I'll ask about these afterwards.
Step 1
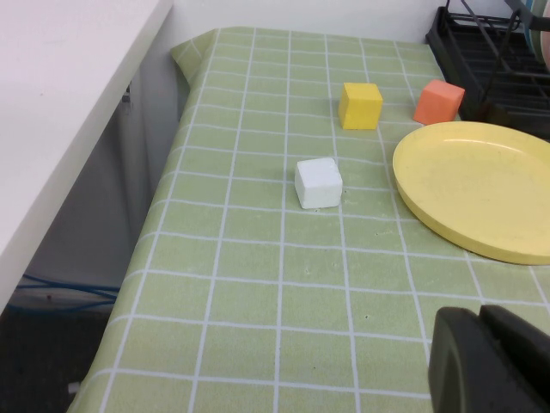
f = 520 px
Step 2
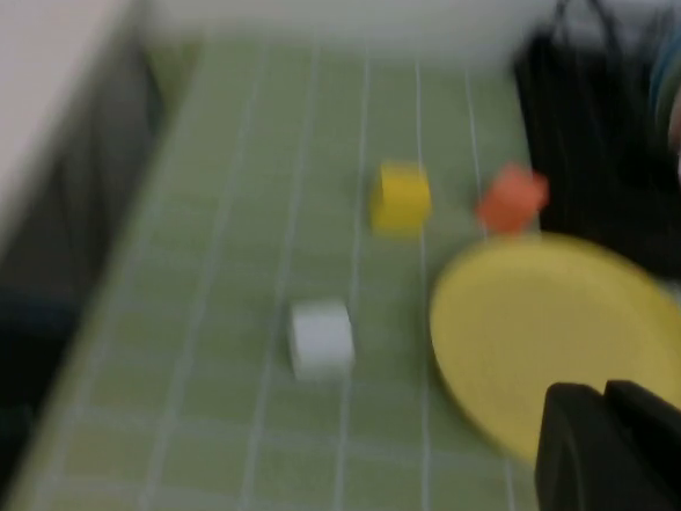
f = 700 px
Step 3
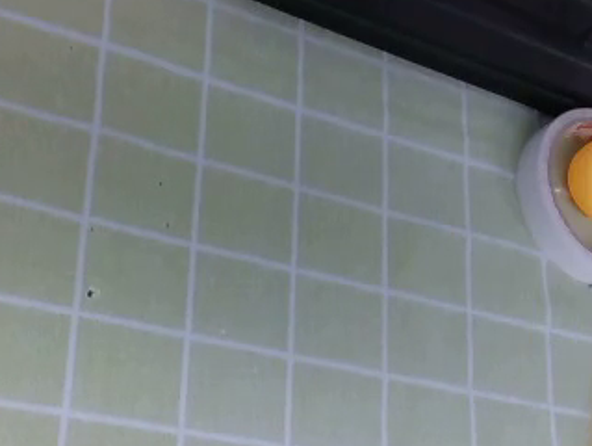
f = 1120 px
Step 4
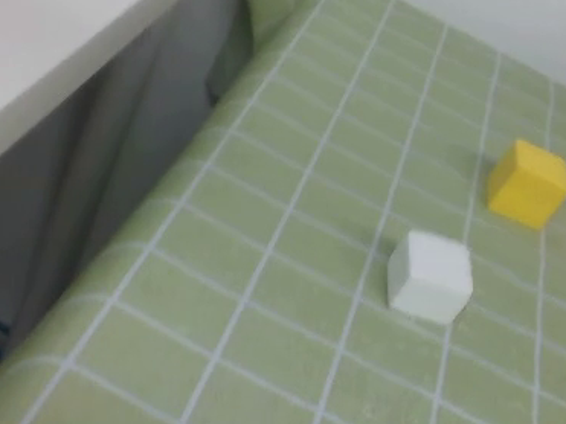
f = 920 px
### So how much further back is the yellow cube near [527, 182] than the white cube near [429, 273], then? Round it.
12 centimeters behind.

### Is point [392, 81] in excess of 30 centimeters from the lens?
Yes.

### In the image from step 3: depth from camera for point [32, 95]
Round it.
Maybe 48 centimeters.

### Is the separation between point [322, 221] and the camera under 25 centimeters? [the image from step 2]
No.

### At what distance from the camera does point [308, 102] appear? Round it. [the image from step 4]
The camera is 60 centimeters from point [308, 102].

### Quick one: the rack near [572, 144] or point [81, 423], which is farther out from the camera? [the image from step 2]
My answer is the rack near [572, 144].

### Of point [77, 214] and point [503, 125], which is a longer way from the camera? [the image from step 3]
Point [503, 125] sits farther back.

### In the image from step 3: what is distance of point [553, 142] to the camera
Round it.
Roughly 59 centimeters from the viewpoint.

